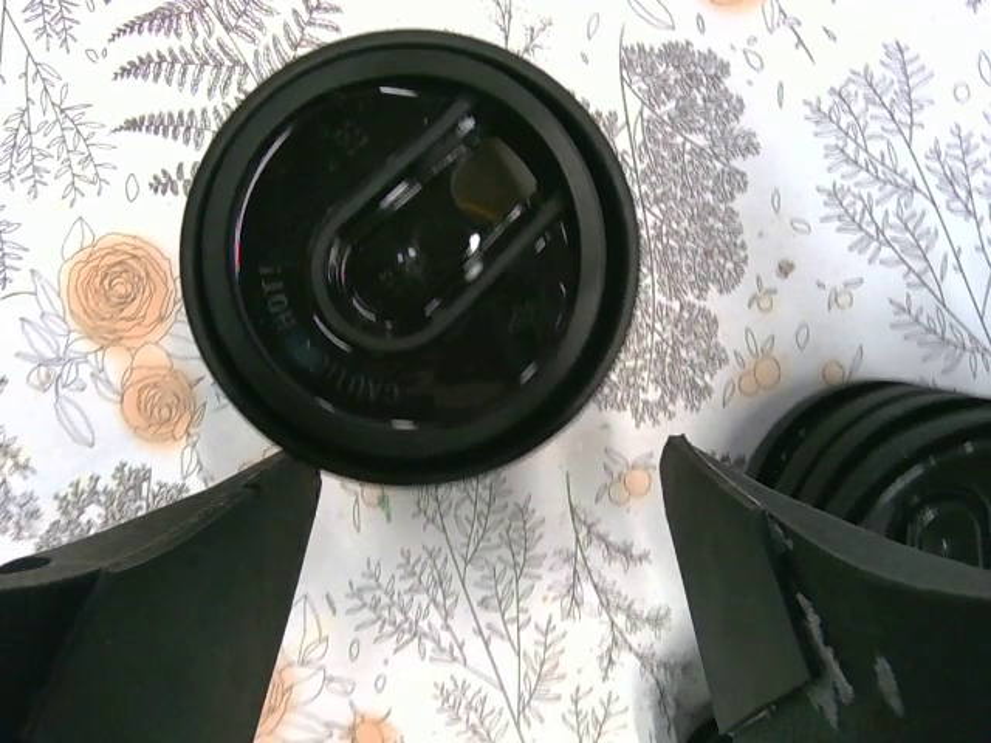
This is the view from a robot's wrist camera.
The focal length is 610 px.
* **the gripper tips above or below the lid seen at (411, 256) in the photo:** below
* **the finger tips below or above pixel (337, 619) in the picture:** above
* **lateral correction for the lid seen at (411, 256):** left
